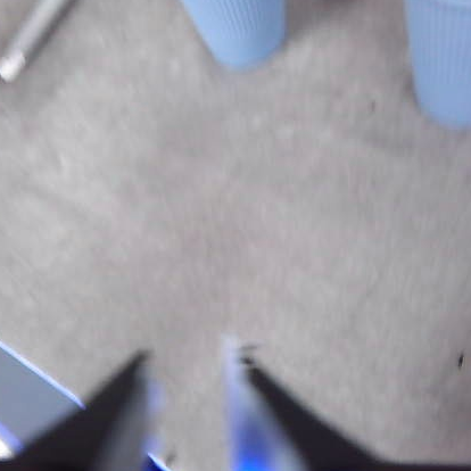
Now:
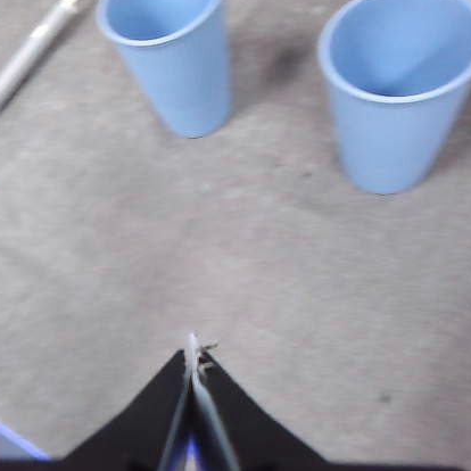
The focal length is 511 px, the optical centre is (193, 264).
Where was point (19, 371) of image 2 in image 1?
[62, 319]
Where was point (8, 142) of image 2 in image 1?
[47, 80]
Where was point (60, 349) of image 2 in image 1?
[102, 298]
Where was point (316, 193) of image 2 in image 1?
[385, 128]
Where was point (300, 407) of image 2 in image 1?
[360, 365]
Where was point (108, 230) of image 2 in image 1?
[151, 172]
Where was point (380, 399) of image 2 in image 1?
[454, 361]
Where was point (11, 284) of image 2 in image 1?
[53, 230]
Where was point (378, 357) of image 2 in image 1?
[451, 313]
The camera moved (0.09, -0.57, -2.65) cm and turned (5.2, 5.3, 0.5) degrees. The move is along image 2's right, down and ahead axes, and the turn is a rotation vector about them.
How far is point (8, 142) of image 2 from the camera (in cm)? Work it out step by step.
In image 1: (47, 80)
Lens distortion: small
Without the rotation = (47, 80) rotated by (-5.2, -5.3, -0.5) degrees = (-2, 128)
Disparity in y = 128 - 142 = -14 px
Pixels from centre = 128 - 264 = -136 px
Depth = (focal length * move down - pixels from centre * move ahead) / disparity = (511 * (-0.57) - (-136) * (-2.65)) / (-14) = (-291.27 - 360.4) / (-14) = -651.67 / (-14) = 46.5 cm
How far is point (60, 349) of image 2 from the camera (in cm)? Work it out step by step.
In image 1: (102, 298)
Lens distortion: small
Without the rotation = (102, 298) rotated by (-5.2, -5.3, -0.5) degrees = (52, 347)
Disparity in x = 52 - 60 = -8 px, too small to triangulate
Depth: about 36.3 cm
